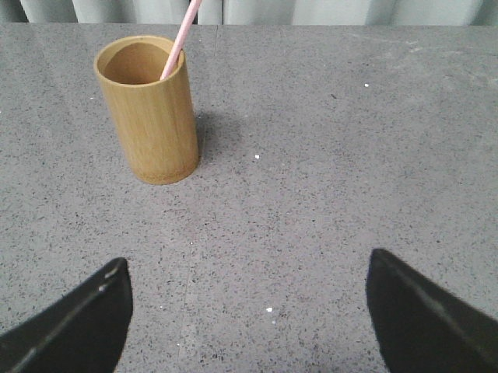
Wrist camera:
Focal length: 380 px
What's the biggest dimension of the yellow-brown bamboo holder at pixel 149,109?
About 14 centimeters.

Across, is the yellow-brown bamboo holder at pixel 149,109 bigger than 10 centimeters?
No.

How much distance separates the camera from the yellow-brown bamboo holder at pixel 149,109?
About 33 centimeters.

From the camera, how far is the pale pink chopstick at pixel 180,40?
I'd say 34 centimeters.

